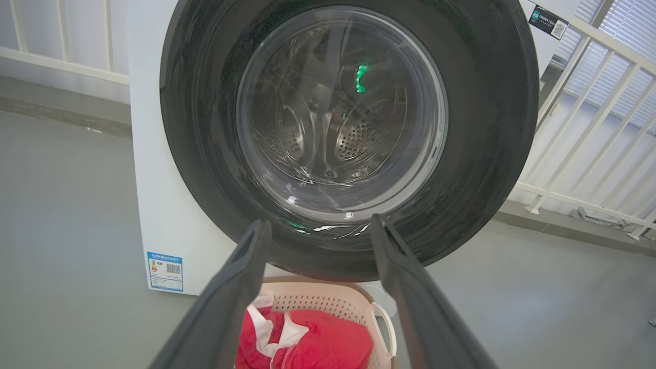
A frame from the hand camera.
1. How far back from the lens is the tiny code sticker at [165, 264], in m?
0.467 metres.
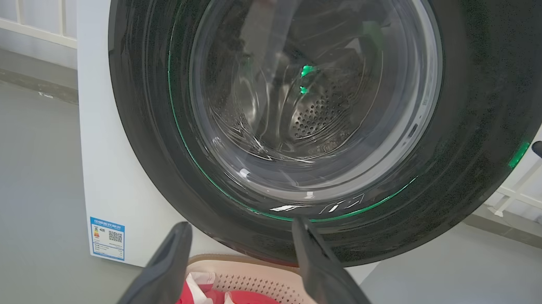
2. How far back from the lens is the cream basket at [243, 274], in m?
0.482 metres.
